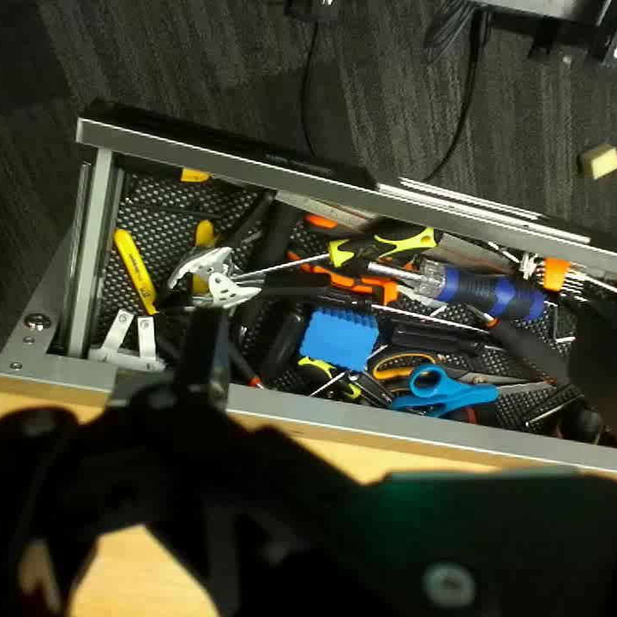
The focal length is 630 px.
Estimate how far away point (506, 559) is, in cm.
7.8
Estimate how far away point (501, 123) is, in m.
1.33
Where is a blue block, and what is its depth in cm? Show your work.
Location: (342, 331)
Opposite edges: (308, 326), (373, 347)
Apparent size = sqrt((373 - 308)^2 + (347 - 326)^2) = 68 px
Actual size ≈ 6.3 cm
Depth = focal length * actual size / apparent size = 630 * 6.3 / 68 = 58.4 cm
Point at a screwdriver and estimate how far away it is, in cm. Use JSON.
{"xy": [506, 296], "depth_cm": 56.8}
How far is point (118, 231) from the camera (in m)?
0.53
